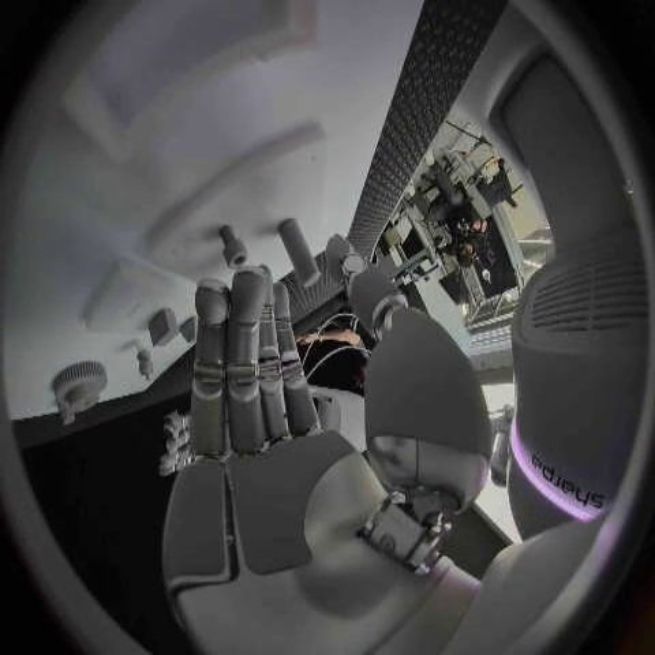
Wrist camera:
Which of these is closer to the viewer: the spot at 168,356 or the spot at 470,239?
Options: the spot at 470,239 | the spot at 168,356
the spot at 168,356
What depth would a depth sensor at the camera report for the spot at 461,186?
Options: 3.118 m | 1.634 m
1.634 m
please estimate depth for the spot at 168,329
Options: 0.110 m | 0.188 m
0.110 m
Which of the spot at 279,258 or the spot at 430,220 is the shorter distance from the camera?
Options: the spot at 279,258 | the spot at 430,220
the spot at 279,258
